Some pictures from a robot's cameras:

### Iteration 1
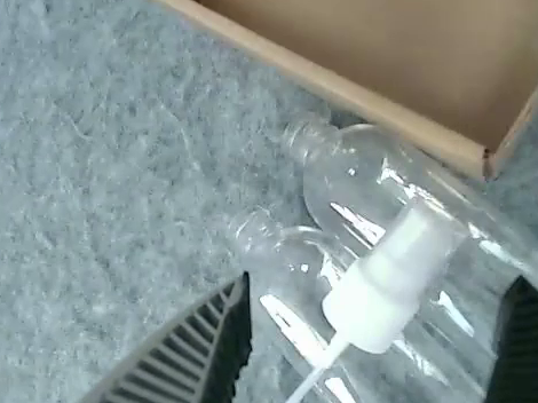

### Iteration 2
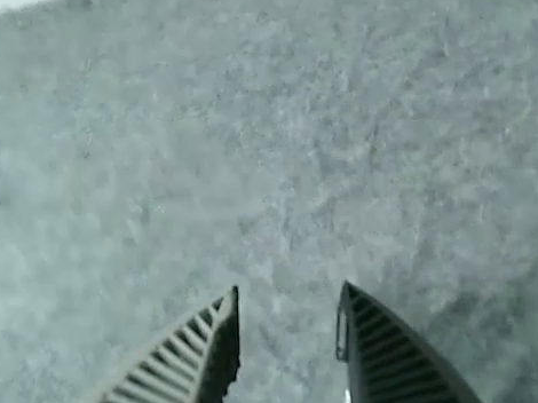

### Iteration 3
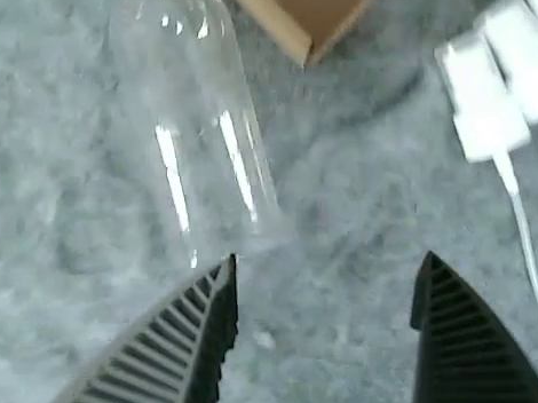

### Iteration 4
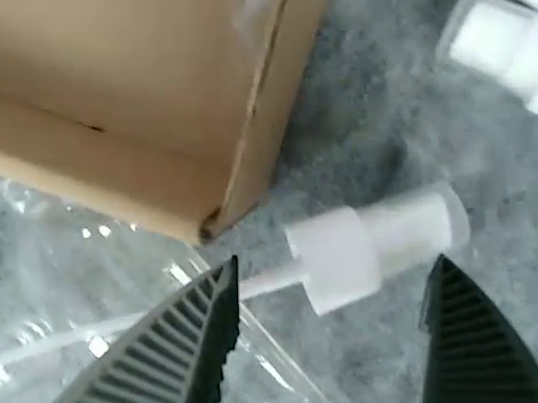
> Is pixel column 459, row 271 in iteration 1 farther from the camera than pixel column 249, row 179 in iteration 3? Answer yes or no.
no
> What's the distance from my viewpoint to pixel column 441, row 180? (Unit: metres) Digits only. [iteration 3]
0.197
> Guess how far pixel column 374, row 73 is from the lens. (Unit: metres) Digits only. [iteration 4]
0.139
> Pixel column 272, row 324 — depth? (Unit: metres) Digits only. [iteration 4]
0.153
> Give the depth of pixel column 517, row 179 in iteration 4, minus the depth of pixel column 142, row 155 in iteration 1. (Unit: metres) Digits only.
-0.105
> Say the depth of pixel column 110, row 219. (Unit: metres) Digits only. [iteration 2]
0.274
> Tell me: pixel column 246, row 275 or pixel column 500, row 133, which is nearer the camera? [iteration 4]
pixel column 500, row 133
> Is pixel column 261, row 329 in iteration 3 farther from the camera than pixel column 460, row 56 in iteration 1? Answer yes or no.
yes
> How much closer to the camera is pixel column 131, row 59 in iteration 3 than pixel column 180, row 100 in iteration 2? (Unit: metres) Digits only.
0.101
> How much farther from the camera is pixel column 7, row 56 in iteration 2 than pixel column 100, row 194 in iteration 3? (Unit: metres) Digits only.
0.173
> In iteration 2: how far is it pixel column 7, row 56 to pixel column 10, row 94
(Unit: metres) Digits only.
0.044
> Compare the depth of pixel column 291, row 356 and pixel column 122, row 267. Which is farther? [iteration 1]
pixel column 122, row 267
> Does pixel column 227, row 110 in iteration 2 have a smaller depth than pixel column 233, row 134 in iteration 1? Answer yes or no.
no
